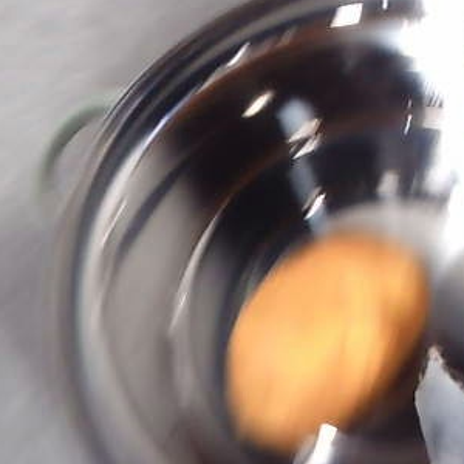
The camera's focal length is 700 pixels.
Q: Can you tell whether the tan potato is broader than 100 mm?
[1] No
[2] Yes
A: 1
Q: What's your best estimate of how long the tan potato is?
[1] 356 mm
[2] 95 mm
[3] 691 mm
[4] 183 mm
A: 2
